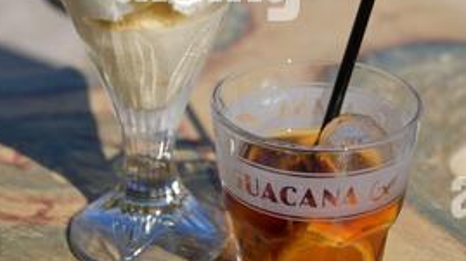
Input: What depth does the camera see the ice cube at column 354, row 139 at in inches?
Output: around 28.0 inches
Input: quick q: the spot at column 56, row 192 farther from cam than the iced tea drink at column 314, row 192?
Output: yes
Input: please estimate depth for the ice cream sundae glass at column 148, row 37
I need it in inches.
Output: around 27.6 inches
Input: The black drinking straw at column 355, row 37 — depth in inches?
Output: around 27.4 inches
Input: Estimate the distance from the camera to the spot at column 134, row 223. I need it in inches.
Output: around 29.9 inches
